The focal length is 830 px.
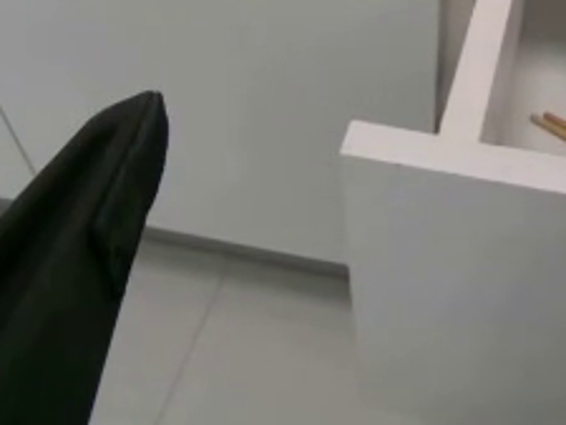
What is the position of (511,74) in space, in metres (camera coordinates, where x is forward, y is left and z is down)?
(0.553, -0.158, -0.096)

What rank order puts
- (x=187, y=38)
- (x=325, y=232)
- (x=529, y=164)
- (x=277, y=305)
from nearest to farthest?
(x=529, y=164)
(x=187, y=38)
(x=325, y=232)
(x=277, y=305)

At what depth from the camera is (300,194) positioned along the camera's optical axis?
27.96 inches

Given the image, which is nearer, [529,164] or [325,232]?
[529,164]

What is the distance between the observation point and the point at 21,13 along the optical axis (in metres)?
0.650

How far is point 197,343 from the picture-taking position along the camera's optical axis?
2.849 ft

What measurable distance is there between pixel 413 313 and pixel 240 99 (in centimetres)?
31.3

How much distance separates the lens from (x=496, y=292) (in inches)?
13.48

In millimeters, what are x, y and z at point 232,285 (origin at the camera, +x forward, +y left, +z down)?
(897, 49, 75)

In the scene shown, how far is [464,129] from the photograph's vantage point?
0.358 metres

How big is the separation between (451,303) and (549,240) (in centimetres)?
6.5

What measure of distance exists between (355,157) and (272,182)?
1.323 feet

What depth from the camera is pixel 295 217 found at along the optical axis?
734 millimetres

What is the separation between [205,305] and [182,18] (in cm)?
37.5

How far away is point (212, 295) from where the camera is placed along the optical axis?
895mm

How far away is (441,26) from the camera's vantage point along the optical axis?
52.2 centimetres

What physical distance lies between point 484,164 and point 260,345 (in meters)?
0.585

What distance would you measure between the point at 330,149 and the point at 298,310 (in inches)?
10.40

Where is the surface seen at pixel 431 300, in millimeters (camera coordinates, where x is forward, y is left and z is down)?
(362, -66, 39)

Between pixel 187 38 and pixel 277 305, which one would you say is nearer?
pixel 187 38

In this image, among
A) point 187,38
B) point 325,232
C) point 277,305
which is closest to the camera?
point 187,38

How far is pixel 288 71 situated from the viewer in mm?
601
